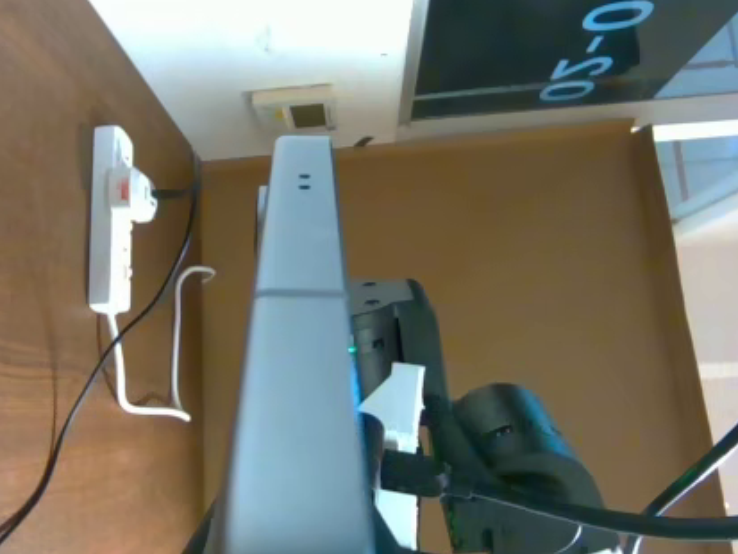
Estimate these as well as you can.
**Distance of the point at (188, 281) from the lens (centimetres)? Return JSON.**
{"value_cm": 93.6}

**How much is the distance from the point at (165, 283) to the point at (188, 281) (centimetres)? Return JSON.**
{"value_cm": 12.4}

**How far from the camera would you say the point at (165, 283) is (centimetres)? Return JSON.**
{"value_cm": 81.2}

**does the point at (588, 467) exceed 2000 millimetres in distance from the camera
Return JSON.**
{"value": false}

